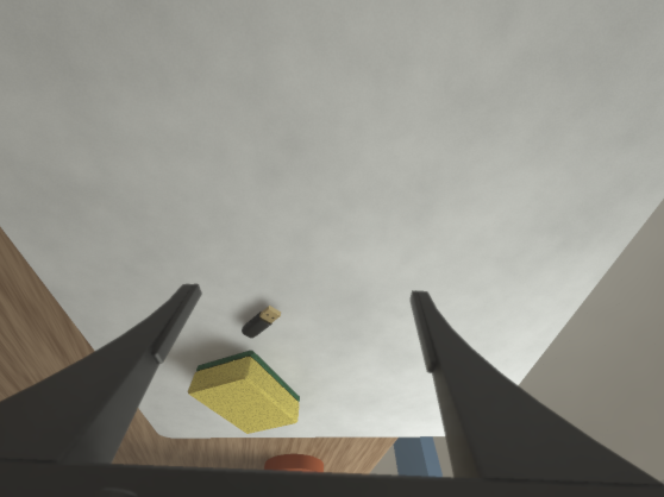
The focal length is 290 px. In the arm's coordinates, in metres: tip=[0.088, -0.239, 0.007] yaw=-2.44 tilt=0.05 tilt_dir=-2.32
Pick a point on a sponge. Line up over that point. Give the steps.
Sponge: at (245, 392)
Spot straight below the gripper: (317, 164)
Gap right in the image ~ -0.069 m
Gap up in the image ~ -0.200 m
Image right, in the arm's axes = (cos(yaw), sin(yaw)) = (cos(-2.44), sin(-2.44)) = (-0.764, -0.645)
Image up, in the arm's axes = (-sin(yaw), cos(yaw)) = (0.645, -0.764)
Move = gap right * image right + gap up * image up = -0.069 * (-0.764, -0.645) + (-0.200) * (0.645, -0.764) = (-0.076, 0.197) m
Target = tip + move = (0.088, -0.239) + (-0.076, 0.197) = (0.012, -0.042) m
Distance to move = sqrt((-0.076)**2 + 0.197**2) = 0.211 m
Lined up to begin with (within 0.02 m)? 0.211 >= 0.02, so no
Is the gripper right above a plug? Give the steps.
Plug: at (261, 322)
Spot straight below the gripper: (317, 164)
Gap right in the image ~ -0.048 m
Gap up in the image ~ -0.126 m
Image right, in the arm's axes = (cos(yaw), sin(yaw)) = (cos(-2.44), sin(-2.44)) = (-0.764, -0.645)
Image up, in the arm's axes = (-sin(yaw), cos(yaw)) = (0.645, -0.764)
Move = gap right * image right + gap up * image up = -0.048 * (-0.764, -0.645) + (-0.126) * (0.645, -0.764) = (-0.045, 0.127) m
Target = tip + move = (0.088, -0.239) + (-0.045, 0.127) = (0.043, -0.112) m
Distance to move = sqrt((-0.045)**2 + 0.127**2) = 0.135 m
Lined up (within 0.02 m)? 0.135 >= 0.02, so no
